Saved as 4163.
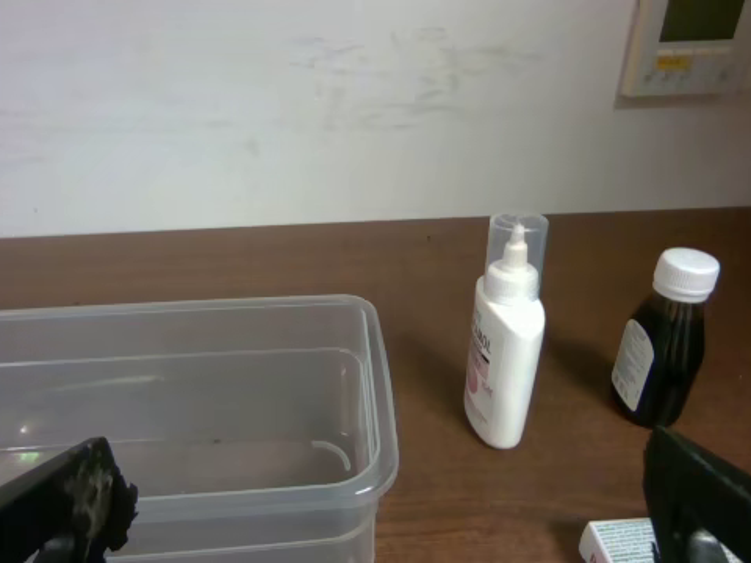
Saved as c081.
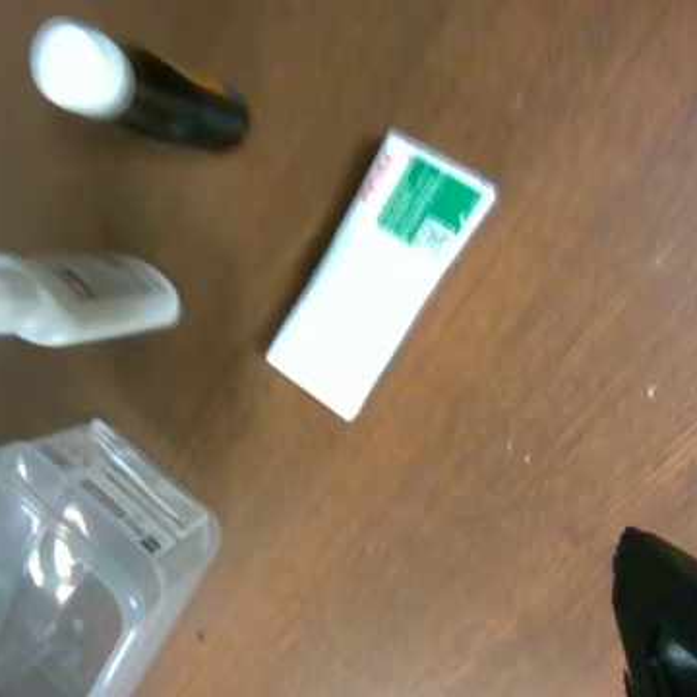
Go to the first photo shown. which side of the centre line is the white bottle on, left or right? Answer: right
